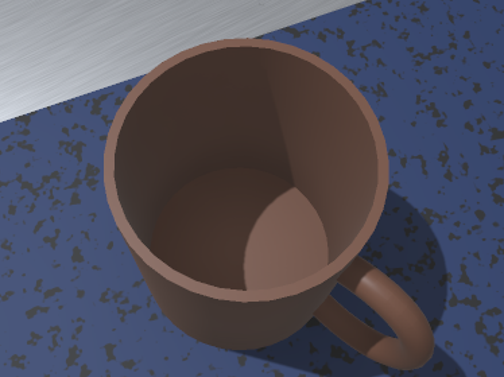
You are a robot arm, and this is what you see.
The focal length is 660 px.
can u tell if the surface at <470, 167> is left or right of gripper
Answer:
right
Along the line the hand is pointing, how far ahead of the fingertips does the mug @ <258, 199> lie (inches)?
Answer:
6.6
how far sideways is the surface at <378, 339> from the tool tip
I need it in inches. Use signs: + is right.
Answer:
1.9
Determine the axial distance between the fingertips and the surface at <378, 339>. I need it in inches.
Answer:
4.1
